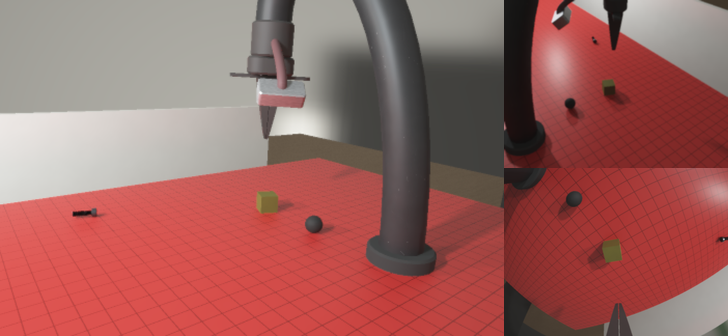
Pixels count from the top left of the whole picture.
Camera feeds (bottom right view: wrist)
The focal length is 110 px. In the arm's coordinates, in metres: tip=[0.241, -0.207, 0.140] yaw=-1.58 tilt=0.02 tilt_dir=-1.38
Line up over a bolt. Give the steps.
Bolt: at (723, 238)
Going straight down, the gripper lands at: (616, 259)
Error right in the image ≈ 0.284 m
Error up in the image ≈ 0.052 m
Image right, in the arm's axes = (cos(yaw), sin(yaw)) = (cos(-1.58), sin(-1.58)) = (-0.009, -1.000)
Image up, in the arm's axes = (-sin(yaw), cos(yaw)) = (1.000, -0.009)
Move = error right × image right + error up × image up = 0.284 × (-0.009, -1.000) + 0.052 × (1.000, -0.009) = (0.049, -0.284) m
Goal = tip + move = (0.241, -0.207) + (0.049, -0.284) = (0.290, -0.491) m
Length of the move = √(0.049² + (-0.284)²) = 0.288 m
Already lined up (within 0.02 m)? 0.288 ≥ 0.02, so no
